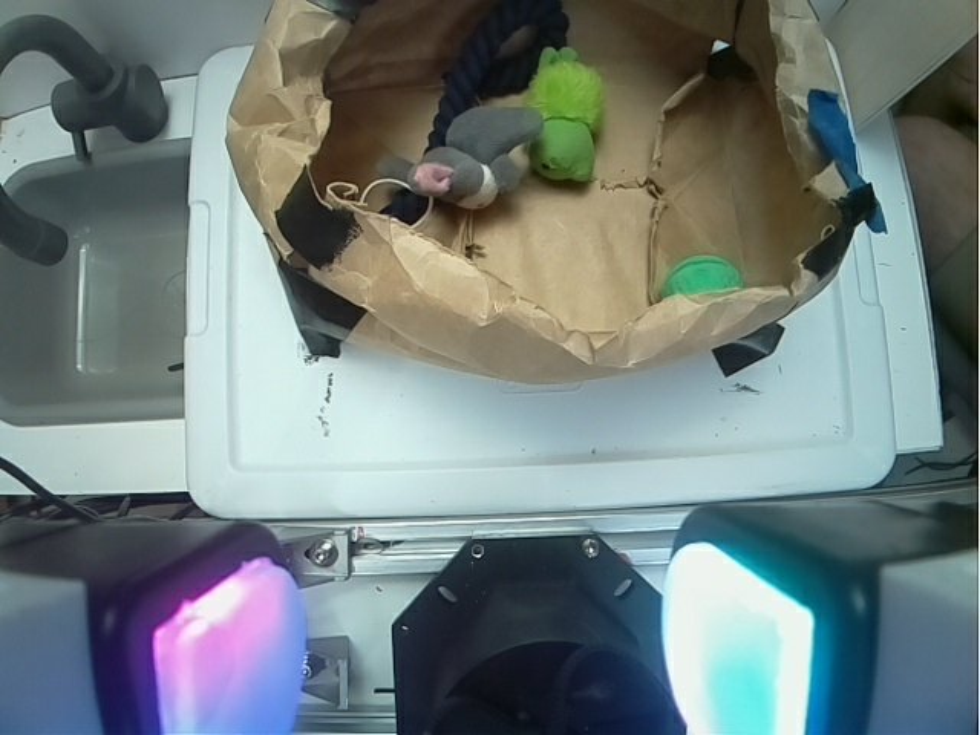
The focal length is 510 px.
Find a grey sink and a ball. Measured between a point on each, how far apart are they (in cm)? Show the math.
Grey sink: at (91, 290), depth ≈ 37.9 cm
Ball: at (700, 277), depth ≈ 24.5 cm
Gap in the image plane ≈ 41.0 cm
Depth gap = 37.9 - 24.5 = 13.4 cm
Total distance = √(gap in the image plane² + depth gap²) = √(41.0² + 13.4²) = 43.1 cm
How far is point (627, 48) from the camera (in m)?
0.297
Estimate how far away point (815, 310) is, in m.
0.288
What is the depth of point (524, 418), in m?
0.286
